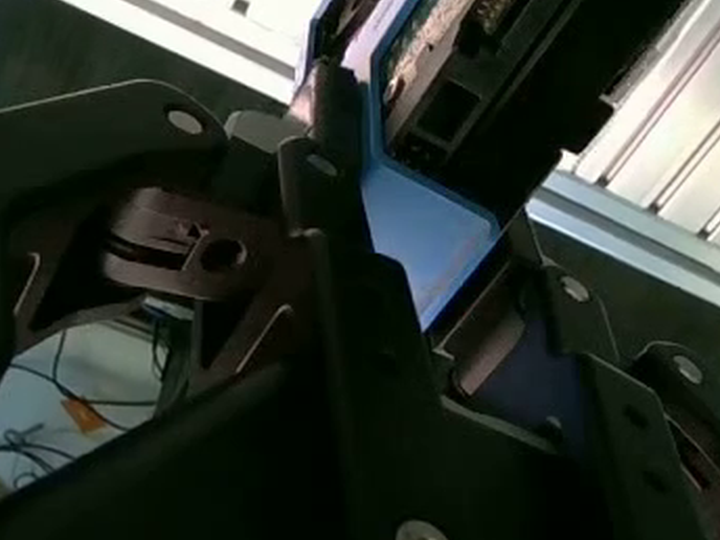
Query: Which lies at a shorter distance from the camera: the surface at (x=438, y=233) or the surface at (x=212, y=248)?
Result: The surface at (x=212, y=248).
Query: depth check: the surface at (x=300, y=218) vs the surface at (x=649, y=338), which is farther
Result: The surface at (x=649, y=338).
Query: Is it the case that the surface at (x=329, y=178) lies farther from the camera than the surface at (x=559, y=214)? Reply YES or NO.
Result: NO.
Query: From the camera's point of view, is the surface at (x=545, y=101) more than 3 inches away? Reply YES or NO.
Result: YES.
Query: Give me the direct distance from the surface at (x=545, y=101) to the surface at (x=438, y=233). Measure in inches. Round it. Don't use digits.
Result: One inch.
Query: How far would I have to move to get from the surface at (x=559, y=214) to the surface at (x=300, y=218) in a straight line? Measure in inches. Round it. Don't use digits.
Result: Seventeen inches.
